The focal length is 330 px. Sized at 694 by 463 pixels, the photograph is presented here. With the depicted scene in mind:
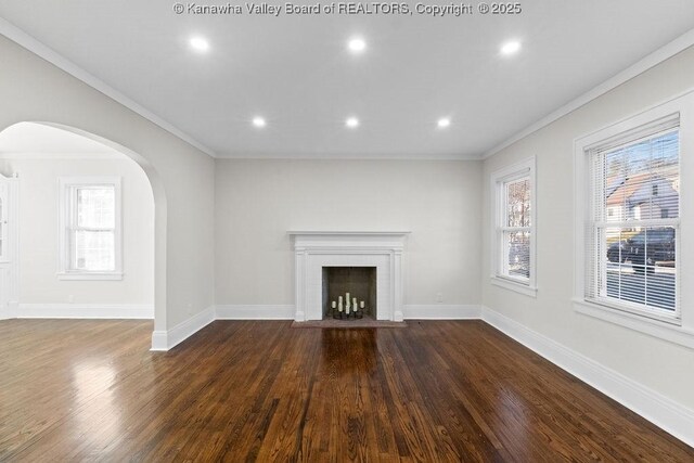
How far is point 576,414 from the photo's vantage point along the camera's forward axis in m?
2.51

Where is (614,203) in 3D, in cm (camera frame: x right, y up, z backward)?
(239, 25, -298)

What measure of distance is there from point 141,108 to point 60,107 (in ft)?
3.18

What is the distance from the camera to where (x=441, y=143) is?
4.77 meters

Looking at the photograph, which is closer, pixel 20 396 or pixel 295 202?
pixel 20 396

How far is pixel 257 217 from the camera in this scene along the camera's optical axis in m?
5.39

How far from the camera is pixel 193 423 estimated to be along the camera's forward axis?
239 centimetres

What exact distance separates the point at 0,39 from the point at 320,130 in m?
2.77

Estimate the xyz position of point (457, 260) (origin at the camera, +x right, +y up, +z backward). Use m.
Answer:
(1.80, -0.48, -5.46)

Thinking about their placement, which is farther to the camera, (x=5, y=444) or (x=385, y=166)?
(x=385, y=166)

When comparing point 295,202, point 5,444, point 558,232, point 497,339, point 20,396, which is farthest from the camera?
point 295,202

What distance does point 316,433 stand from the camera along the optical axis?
227 cm

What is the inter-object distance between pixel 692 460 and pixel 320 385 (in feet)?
8.28

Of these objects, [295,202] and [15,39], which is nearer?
[15,39]

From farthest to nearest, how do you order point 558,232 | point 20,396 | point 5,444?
1. point 558,232
2. point 20,396
3. point 5,444

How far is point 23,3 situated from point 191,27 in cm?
89

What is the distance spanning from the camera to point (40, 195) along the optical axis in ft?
17.6

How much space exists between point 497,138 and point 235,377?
169 inches

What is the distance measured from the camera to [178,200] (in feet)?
13.8

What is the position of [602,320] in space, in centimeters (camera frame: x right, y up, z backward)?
(226, -79, -295)

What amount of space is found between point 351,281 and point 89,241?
4.38 metres

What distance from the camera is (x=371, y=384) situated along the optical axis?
9.89 feet

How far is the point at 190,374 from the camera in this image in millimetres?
3229
